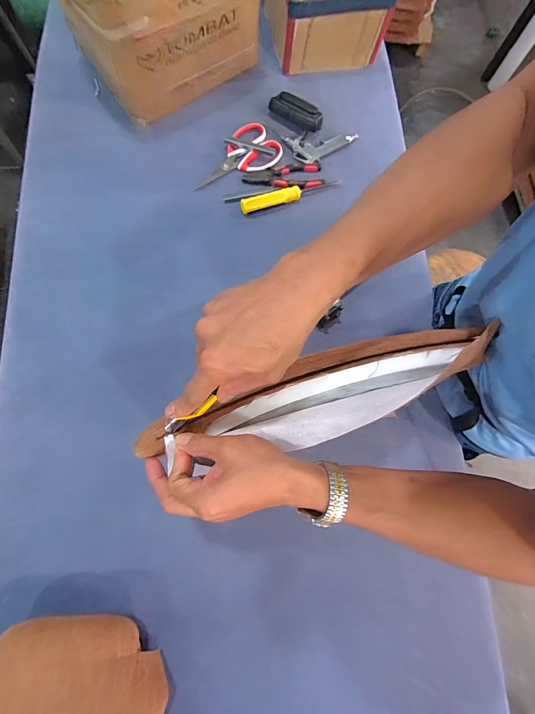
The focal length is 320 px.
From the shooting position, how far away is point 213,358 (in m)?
0.234

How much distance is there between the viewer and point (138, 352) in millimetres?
531

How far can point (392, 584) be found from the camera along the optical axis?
1.581 feet

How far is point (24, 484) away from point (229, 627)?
0.376 m

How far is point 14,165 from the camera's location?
148.7 centimetres

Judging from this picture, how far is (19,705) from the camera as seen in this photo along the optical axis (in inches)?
13.88

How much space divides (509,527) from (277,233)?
53.4 cm

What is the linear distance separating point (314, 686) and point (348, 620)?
3.96 inches

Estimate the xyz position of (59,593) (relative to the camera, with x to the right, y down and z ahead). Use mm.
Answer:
(-297, 336, 437)

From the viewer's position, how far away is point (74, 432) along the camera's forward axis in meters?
0.500

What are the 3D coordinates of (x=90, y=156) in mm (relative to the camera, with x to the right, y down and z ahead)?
(-358, -403, 647)

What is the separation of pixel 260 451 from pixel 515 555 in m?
0.217

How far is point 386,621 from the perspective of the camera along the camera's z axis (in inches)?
18.34

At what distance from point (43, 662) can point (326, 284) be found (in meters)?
0.541

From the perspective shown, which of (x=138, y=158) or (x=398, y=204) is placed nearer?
(x=398, y=204)

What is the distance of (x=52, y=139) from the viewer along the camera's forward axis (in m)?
0.649

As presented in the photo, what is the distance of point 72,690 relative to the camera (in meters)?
0.368

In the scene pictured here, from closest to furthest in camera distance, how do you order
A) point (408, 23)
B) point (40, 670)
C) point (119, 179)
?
1. point (40, 670)
2. point (119, 179)
3. point (408, 23)

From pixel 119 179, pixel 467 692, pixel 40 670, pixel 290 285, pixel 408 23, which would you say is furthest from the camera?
pixel 408 23

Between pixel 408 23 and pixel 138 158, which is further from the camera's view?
pixel 408 23

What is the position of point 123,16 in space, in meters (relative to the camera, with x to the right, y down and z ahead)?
(-0.217, -0.510, 0.490)

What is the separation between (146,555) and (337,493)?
35.3cm
